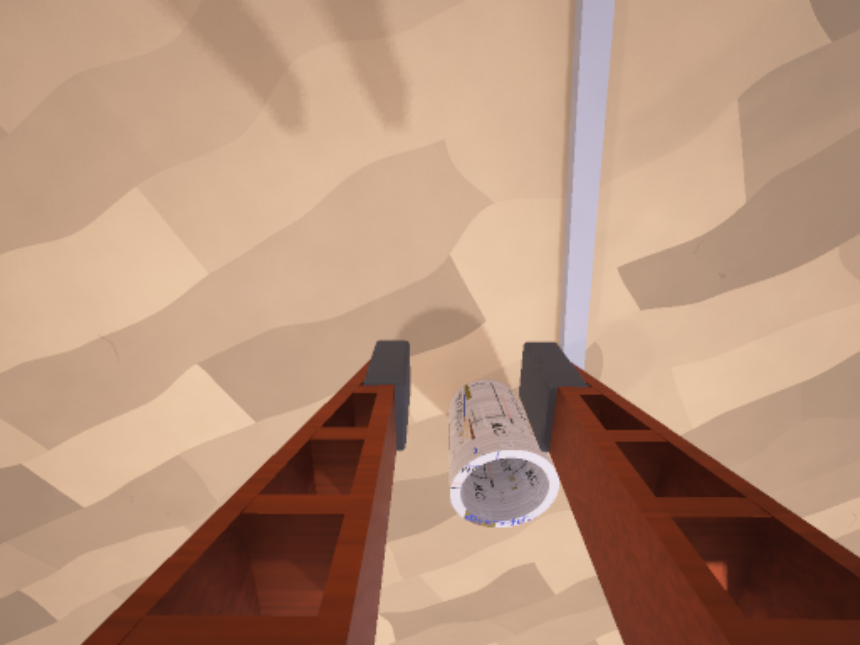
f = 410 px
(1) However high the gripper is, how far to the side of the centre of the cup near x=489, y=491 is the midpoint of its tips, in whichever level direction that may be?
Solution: ~0.089 m
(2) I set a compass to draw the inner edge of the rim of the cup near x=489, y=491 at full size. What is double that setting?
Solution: ~0.039 m
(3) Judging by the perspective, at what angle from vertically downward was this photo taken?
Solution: ~27°
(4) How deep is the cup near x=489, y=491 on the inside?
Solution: ~0.052 m
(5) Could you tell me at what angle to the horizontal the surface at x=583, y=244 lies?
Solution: ~0°
